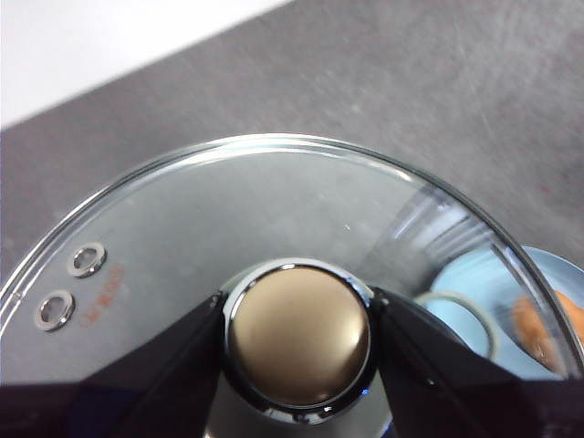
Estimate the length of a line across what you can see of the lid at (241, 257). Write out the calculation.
Physical span ~ 21.8 cm
Edge pixels: (23, 260), (526, 255)
Span in pixels = sqrt((526 - 23)**2 + (260 - 255)**2) = 503 px
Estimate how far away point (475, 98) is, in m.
0.611
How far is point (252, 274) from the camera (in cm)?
11.4
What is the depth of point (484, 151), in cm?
56.0
